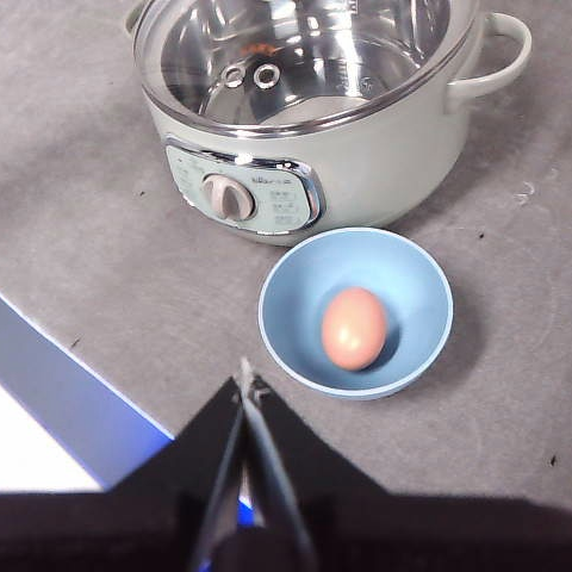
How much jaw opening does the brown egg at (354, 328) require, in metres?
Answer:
About 0.043 m, judging by the image.
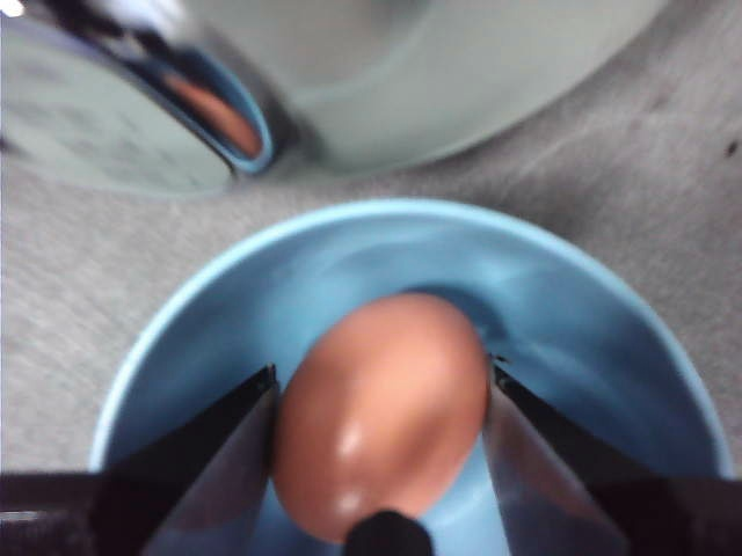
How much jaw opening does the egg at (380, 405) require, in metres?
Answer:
About 0.040 m, judging by the image.
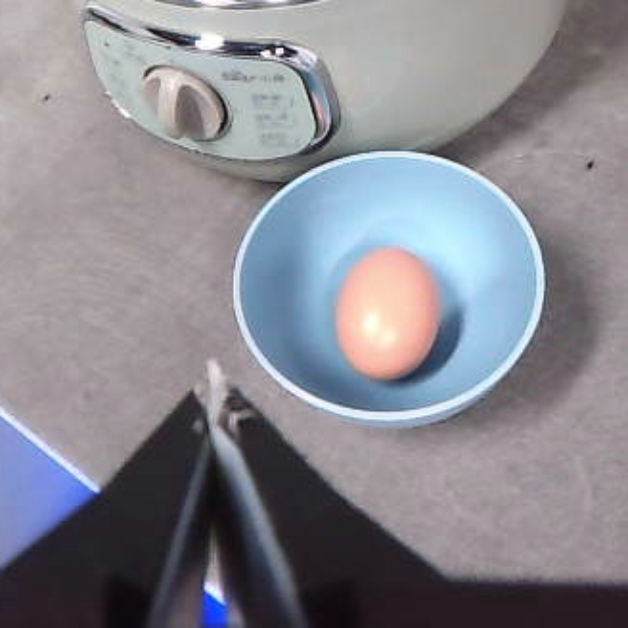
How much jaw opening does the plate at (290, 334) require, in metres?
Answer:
About 0.120 m, judging by the image.
